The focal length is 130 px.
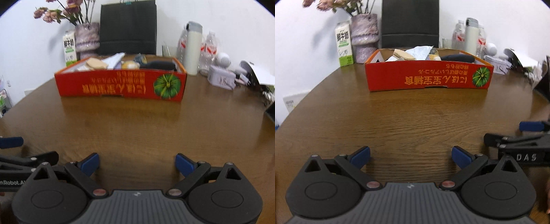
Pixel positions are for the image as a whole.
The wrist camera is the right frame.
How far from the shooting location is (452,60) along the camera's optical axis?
350 millimetres

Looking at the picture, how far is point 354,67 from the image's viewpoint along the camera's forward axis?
1.604 feet

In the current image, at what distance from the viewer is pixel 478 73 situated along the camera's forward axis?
27.5cm

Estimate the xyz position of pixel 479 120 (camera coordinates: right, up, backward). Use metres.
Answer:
(0.121, -0.008, -0.204)

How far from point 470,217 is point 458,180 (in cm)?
2.8

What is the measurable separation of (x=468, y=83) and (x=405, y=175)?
0.866 feet

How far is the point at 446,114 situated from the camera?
0.22 meters

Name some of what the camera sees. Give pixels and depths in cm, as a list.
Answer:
- brown wooden table (405, 119): 20.8 cm
- milk carton (344, 46): 47.7 cm
- red cardboard box (427, 77): 27.6 cm
- dark case (458, 58): 33.8 cm

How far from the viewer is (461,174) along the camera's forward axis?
6.8 cm

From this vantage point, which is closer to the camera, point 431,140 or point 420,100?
point 431,140

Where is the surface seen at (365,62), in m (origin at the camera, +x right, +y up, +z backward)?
(-0.097, 0.112, -0.244)

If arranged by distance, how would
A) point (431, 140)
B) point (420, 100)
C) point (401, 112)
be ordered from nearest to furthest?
1. point (431, 140)
2. point (401, 112)
3. point (420, 100)

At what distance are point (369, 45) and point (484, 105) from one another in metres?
0.51

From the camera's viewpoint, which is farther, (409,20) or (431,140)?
(409,20)

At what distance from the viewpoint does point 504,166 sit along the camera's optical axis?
7.2 cm

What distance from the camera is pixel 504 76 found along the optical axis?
1.405ft

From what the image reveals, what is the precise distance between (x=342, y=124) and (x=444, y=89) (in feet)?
0.77

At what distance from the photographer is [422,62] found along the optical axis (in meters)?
0.25
